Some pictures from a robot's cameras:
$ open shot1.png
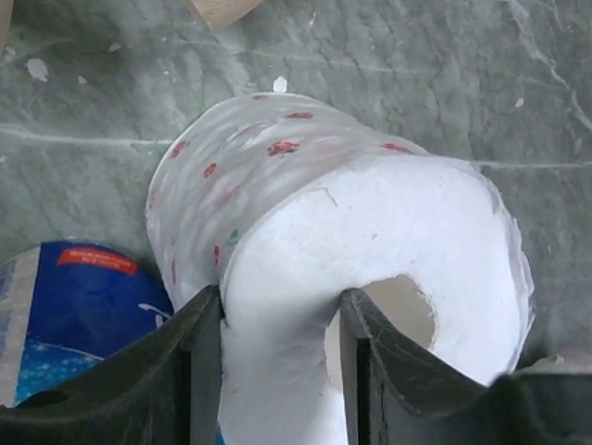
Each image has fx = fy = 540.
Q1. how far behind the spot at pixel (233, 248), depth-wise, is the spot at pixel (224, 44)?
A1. It's 8.4 cm deeper.

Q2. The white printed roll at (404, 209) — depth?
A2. 14.1 cm.

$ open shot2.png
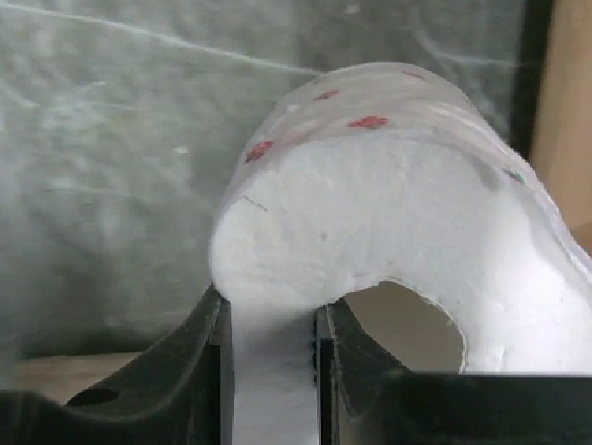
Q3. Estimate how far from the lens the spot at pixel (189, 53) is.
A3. The depth is 24.4 cm.

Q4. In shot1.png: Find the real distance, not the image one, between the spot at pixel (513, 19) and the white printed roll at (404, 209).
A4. I get 16.8 cm.

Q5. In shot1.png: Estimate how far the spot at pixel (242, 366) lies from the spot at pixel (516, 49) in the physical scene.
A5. It comes to 21.4 cm.

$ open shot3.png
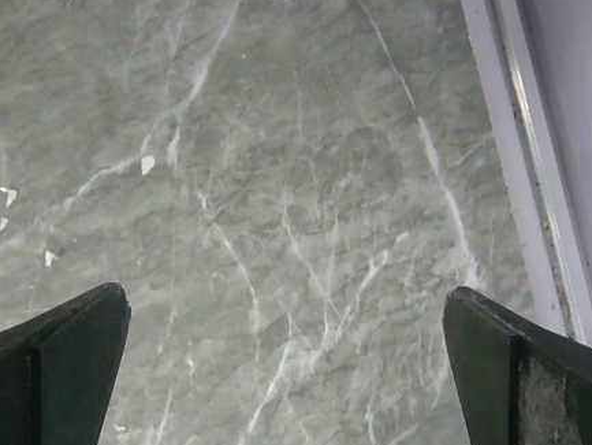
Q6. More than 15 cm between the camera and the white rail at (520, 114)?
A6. yep

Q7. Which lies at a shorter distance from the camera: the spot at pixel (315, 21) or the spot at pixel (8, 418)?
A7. The spot at pixel (8, 418), it seems.

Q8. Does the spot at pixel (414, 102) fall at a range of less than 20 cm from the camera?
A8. nope

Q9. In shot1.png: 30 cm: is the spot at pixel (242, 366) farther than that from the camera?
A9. nope

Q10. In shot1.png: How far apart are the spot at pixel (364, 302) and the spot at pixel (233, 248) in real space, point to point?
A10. Just about 3.5 cm.

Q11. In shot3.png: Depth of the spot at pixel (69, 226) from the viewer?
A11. Depth: 29.9 cm.

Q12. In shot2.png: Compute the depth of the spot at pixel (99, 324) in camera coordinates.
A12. 28.5 cm, roughly.

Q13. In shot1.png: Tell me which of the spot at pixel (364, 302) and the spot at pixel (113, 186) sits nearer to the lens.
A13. The closer one is the spot at pixel (364, 302).

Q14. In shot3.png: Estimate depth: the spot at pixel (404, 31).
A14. About 30.8 cm.

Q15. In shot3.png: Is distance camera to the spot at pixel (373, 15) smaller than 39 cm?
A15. yep

